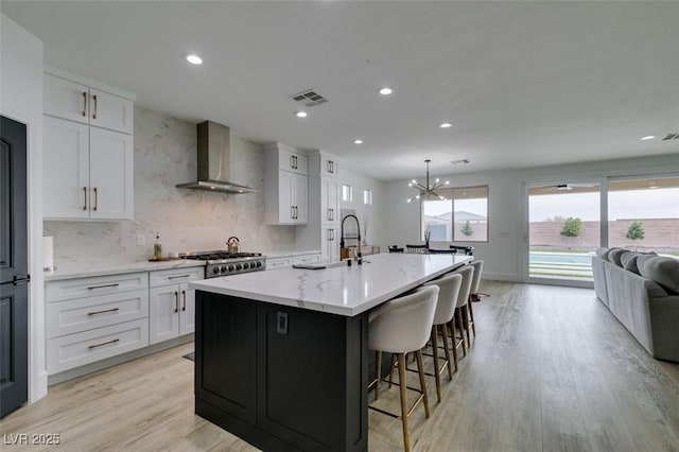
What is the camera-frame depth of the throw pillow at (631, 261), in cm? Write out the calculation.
Edges: (632, 251), (633, 272)
Real span across the view ≈ 26.2 cm
Apparent span = √((633 - 632)² + (272 - 251)²) = 21 px
Focal length ≈ 300 px
Distance from the camera = focal length · real span / apparent span = 300 · 26.2 / 21 = 374.3 cm
